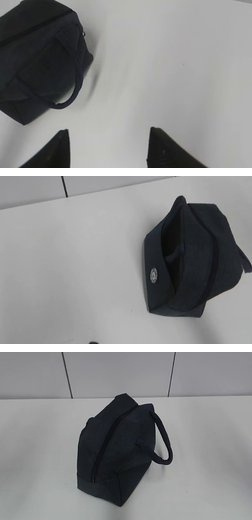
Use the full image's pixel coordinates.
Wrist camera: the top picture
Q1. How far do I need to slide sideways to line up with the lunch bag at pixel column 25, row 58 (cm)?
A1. 13.4 cm to the left, approximately.

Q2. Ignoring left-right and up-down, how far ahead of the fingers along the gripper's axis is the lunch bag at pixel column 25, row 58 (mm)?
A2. I'd say 265 mm.

